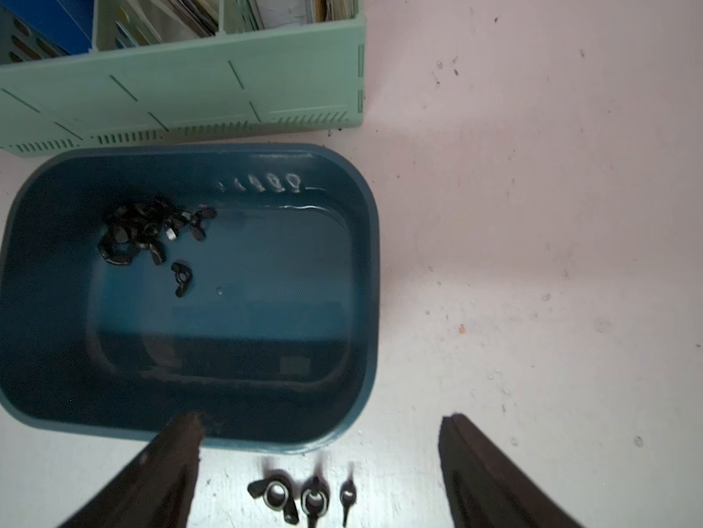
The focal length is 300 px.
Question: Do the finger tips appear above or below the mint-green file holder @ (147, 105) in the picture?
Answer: below

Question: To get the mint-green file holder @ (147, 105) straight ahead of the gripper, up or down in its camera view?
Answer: up

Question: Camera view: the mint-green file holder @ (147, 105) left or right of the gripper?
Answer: left

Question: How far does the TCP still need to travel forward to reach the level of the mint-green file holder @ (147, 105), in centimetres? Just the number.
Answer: 18.7

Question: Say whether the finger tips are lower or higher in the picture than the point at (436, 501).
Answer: higher

